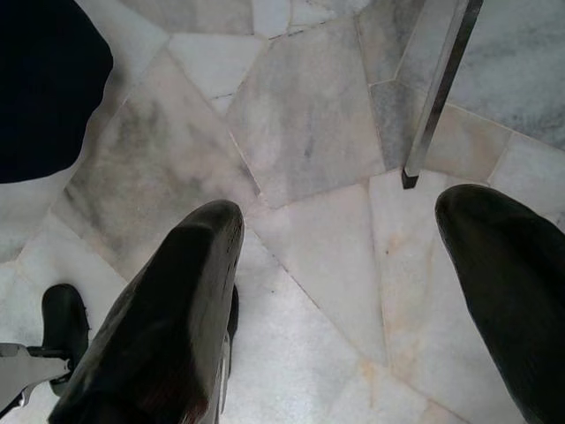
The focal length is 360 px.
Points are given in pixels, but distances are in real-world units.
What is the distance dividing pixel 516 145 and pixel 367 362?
478 mm

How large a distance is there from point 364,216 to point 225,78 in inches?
14.01

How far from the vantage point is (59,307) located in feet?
1.924

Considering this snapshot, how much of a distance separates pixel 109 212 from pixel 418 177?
54.9 centimetres

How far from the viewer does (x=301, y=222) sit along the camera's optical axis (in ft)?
2.099

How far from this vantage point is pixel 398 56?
0.661 meters

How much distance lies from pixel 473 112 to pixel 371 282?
1.194ft

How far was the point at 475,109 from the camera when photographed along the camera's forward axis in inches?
25.95

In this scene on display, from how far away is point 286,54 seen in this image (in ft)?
2.164

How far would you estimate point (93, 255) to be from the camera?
626 millimetres

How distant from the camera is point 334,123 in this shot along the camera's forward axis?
65.2cm

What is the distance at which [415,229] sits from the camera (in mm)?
641

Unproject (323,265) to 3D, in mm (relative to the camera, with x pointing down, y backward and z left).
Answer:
(101, -634, -69)

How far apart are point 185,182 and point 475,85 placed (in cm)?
55.9

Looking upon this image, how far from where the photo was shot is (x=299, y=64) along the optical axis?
65.9 centimetres

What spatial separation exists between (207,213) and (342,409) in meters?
0.647

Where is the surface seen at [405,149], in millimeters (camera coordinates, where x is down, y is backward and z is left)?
(-106, -650, -220)

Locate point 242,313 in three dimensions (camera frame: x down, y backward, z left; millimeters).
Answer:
(183, -626, 73)
